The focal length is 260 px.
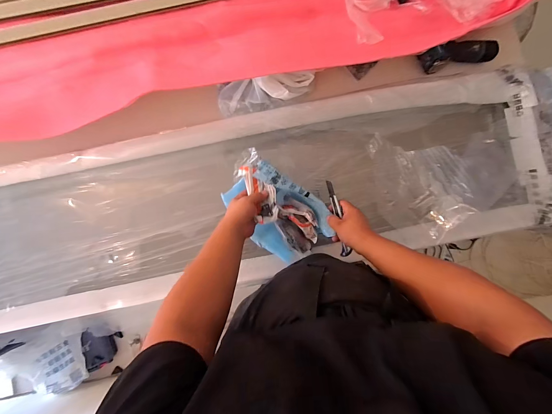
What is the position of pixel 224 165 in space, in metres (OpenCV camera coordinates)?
(-0.145, -0.116, 0.724)

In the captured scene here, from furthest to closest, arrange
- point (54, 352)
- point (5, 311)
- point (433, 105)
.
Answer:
point (54, 352) → point (5, 311) → point (433, 105)

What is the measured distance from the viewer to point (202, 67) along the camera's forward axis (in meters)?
0.734

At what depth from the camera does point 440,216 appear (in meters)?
0.676

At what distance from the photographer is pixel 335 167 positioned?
72.0cm

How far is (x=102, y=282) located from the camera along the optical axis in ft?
2.399

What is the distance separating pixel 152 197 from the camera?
2.399 ft

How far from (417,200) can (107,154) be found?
0.868 metres

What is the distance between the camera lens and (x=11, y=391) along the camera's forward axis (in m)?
1.622

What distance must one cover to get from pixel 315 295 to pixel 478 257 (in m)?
1.635

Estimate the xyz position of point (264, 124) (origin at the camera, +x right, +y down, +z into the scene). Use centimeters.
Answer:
(-3.2, -22.7, 70.8)

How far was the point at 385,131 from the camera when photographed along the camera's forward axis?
2.315 ft

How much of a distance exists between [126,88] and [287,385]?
82.6cm

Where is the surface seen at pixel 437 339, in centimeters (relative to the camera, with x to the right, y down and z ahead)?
(15.2, 12.5, 24.3)

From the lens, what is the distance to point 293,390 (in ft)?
0.726

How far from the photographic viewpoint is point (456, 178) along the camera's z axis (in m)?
0.635

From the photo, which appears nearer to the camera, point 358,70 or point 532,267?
point 358,70

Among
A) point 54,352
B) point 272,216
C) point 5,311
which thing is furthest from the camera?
point 54,352

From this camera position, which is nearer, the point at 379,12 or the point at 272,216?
the point at 272,216

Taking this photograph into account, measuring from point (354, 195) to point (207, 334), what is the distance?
20.30 inches

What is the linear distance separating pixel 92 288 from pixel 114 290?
2.49 inches

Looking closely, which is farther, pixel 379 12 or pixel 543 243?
pixel 543 243

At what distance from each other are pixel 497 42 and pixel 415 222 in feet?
1.901
